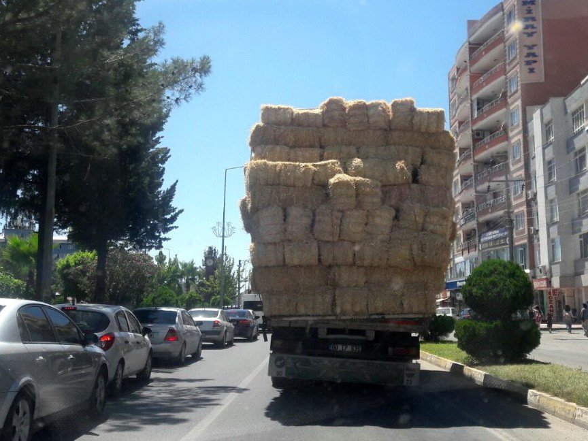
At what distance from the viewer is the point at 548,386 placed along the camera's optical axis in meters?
9.79

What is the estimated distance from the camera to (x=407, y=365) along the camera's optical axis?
9.77 m

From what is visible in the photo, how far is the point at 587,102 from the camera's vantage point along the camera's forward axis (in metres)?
40.6

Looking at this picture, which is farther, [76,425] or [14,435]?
[76,425]

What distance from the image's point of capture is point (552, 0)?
47170 millimetres

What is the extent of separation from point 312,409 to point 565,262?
3784 centimetres

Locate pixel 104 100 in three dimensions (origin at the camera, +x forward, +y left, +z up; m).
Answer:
(13.56, 3.89, 2.46)

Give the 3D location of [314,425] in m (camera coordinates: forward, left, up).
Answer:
(8.19, -0.26, -2.56)

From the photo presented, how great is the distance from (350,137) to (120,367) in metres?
5.32

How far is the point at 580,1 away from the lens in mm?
47317

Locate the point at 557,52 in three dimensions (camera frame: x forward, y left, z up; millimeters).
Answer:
(47133, -19059, 12173)

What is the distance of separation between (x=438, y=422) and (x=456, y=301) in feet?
184

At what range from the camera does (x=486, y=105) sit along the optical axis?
54.2 meters

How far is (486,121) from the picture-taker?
177 feet

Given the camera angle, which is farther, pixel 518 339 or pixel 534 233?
pixel 534 233

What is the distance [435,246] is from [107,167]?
15.0m

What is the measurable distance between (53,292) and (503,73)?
36.4 meters

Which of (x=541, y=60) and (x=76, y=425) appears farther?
(x=541, y=60)

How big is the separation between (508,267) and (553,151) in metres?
32.1

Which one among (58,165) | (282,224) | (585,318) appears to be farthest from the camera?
(585,318)

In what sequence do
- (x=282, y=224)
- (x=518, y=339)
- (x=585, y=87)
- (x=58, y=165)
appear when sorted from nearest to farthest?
1. (x=282, y=224)
2. (x=518, y=339)
3. (x=58, y=165)
4. (x=585, y=87)

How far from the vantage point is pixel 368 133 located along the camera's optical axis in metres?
10.8

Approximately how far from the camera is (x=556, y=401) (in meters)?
8.94
